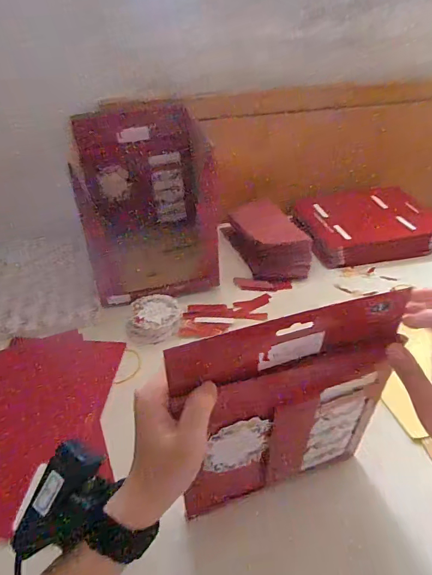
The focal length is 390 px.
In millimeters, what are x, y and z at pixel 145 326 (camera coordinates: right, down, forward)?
(-101, 57, 558)

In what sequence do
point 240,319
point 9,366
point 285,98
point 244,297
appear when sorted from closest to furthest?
point 9,366 < point 240,319 < point 244,297 < point 285,98

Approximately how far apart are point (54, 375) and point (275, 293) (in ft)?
1.205

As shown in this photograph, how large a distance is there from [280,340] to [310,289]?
39.7 centimetres

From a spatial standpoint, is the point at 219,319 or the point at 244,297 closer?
the point at 219,319

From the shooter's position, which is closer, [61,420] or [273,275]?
[61,420]

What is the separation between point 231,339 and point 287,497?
214 mm

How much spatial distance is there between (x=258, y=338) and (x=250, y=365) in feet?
0.069

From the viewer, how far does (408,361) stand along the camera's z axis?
30.1 centimetres

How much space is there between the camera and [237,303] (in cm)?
65.2

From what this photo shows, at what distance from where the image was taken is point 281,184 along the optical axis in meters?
0.840

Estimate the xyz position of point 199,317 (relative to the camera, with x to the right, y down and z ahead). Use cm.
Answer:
(-2.6, 4.6, 60.7)

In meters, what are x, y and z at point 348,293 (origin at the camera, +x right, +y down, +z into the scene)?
(0.228, 0.011, 0.671)

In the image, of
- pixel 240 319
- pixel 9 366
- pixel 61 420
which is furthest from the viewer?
pixel 240 319

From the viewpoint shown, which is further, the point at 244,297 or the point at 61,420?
the point at 244,297

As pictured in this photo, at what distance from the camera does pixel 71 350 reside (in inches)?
20.89

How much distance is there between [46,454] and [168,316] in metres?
0.249

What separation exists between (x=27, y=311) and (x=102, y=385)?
222mm

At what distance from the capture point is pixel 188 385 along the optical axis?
271mm

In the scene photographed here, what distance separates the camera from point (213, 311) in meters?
0.632

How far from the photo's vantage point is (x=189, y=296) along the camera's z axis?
65.2 cm

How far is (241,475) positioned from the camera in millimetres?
396

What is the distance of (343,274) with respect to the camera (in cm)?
71.2
